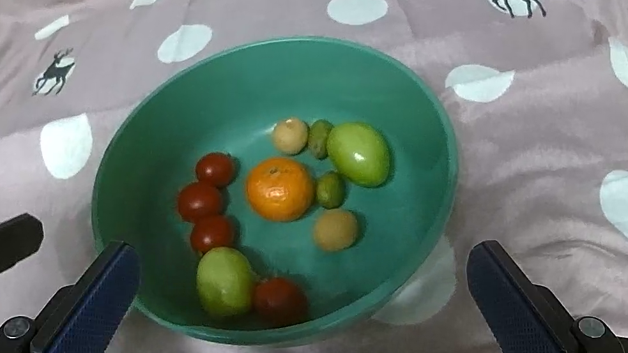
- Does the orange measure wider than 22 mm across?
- yep
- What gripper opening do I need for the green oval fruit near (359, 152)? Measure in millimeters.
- ~42 mm
